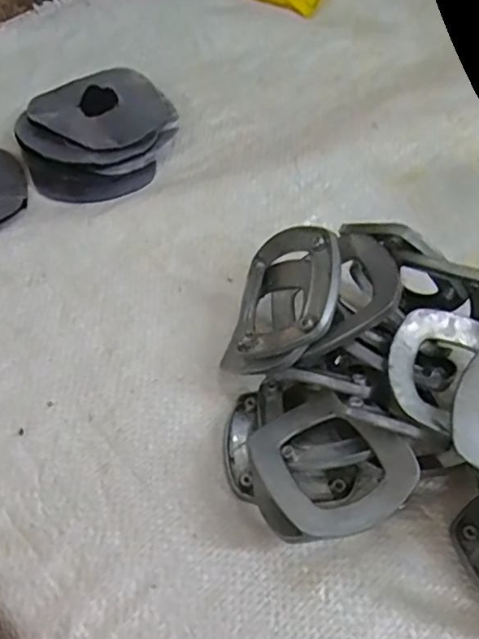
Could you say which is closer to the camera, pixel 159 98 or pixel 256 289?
pixel 256 289

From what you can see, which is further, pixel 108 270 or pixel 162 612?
pixel 108 270

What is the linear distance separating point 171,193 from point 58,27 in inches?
8.07

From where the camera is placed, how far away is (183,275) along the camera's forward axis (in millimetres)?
340

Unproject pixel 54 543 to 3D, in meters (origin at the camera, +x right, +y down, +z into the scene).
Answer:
(-0.078, 0.094, 0.246)

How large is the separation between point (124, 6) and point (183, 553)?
1.420 feet

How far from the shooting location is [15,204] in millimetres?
355

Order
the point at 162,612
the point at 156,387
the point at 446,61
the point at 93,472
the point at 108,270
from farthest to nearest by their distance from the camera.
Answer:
the point at 446,61 > the point at 108,270 > the point at 156,387 > the point at 93,472 > the point at 162,612

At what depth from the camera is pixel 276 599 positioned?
0.24 m

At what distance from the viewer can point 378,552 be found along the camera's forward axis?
0.25 metres

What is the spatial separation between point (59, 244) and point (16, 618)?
200 millimetres

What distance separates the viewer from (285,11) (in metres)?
0.49

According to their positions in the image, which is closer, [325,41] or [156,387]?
[156,387]

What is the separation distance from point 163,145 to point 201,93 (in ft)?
0.23

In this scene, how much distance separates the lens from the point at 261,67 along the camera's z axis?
45.8 centimetres

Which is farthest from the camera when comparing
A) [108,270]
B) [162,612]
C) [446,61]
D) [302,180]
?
[446,61]

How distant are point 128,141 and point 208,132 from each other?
0.06m

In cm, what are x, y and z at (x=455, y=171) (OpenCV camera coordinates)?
(13.4, -9.1, 39.0)

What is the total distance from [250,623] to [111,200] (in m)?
0.25

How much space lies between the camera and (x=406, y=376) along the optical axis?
0.817 feet

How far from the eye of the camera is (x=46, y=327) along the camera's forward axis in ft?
1.02

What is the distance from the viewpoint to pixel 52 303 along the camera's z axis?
1.056 feet

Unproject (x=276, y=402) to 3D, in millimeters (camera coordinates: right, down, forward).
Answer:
(17, 39, 282)
